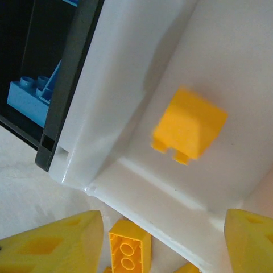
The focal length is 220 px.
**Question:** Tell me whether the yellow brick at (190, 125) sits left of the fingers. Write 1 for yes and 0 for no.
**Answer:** 0

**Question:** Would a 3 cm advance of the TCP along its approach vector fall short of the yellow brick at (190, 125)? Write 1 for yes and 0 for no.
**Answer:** 1

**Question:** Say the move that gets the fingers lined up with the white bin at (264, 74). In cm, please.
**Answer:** Right by 6.4 cm, up by 4.6 cm.

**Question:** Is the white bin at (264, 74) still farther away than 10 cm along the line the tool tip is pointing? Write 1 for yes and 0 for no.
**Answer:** 0

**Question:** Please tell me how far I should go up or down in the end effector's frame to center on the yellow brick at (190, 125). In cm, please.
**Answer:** Up by 2.0 cm.

